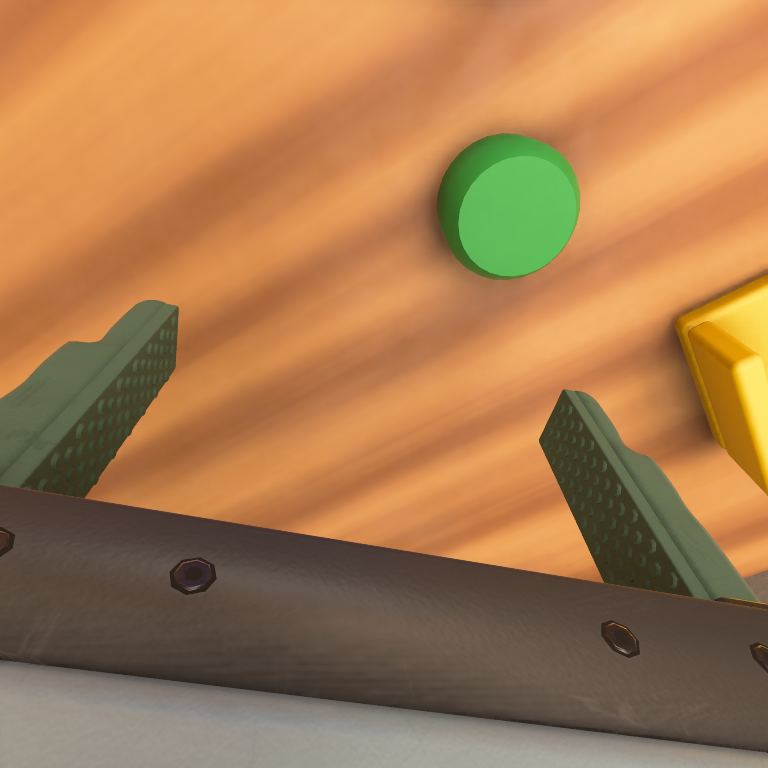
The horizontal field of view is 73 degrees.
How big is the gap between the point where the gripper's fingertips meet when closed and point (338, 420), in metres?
0.079

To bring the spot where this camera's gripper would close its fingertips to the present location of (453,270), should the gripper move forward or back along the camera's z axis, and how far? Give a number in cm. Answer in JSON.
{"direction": "forward", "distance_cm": 4.2}

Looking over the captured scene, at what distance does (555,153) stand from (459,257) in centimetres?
4.1

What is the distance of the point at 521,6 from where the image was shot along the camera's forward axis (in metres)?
0.155

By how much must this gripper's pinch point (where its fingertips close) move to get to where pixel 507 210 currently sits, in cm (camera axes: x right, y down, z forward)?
(4.1, -5.1, 0.6)

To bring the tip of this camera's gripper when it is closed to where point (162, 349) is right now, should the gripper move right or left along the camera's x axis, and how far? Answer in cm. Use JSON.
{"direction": "left", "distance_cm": 5.2}

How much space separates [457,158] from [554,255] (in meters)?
0.045

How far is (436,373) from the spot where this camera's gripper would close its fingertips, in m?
0.069

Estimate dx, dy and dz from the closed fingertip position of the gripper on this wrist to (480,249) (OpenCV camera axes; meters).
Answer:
(0.034, -0.041, 0.012)

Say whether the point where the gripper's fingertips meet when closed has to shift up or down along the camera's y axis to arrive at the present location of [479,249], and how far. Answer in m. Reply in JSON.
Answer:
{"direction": "up", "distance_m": 0.041}

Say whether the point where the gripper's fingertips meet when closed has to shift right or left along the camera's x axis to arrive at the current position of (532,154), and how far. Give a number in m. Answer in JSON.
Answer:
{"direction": "right", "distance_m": 0.046}

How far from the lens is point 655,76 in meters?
0.164

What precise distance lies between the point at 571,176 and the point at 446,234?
4.1cm

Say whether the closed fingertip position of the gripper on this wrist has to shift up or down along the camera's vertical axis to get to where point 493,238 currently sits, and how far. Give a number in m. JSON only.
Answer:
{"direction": "up", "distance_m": 0.044}

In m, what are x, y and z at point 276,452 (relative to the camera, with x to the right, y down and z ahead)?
(-0.048, 0.031, 0.236)

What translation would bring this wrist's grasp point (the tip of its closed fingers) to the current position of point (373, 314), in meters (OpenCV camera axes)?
(-0.001, -0.025, 0.050)

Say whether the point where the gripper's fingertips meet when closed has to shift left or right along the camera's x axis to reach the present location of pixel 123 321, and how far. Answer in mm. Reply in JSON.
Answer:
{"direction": "left", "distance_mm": 59}

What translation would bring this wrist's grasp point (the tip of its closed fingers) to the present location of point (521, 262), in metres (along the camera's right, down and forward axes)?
(0.047, -0.037, 0.014)

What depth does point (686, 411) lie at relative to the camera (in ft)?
0.748

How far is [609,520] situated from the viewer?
0.119 metres
